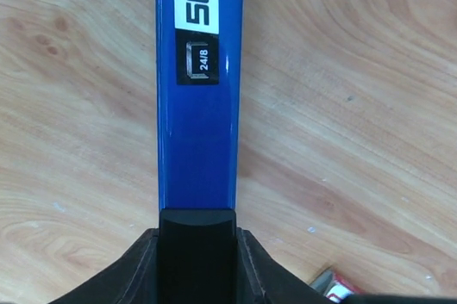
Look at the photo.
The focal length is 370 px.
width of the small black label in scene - 12 mm
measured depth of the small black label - 111 mm
